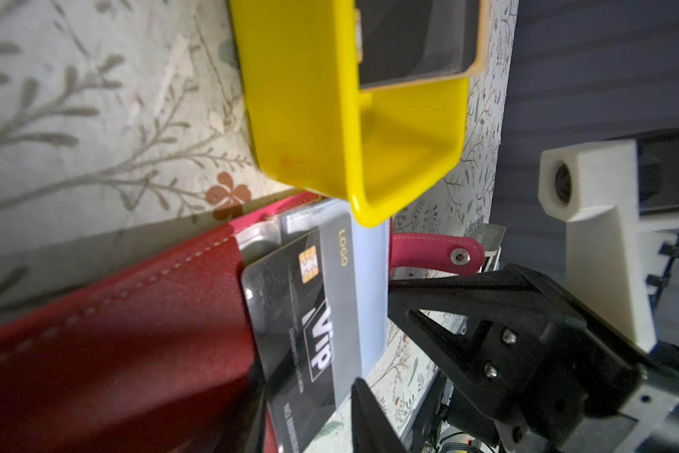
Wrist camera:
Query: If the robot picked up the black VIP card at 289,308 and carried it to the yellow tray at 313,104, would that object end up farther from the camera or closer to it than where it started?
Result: closer
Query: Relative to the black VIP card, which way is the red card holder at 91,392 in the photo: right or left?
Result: left
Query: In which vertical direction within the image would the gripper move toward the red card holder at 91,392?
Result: up
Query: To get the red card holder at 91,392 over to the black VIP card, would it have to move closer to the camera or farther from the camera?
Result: farther
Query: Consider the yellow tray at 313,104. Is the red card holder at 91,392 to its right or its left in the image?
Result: left
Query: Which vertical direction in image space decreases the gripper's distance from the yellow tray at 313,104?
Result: up
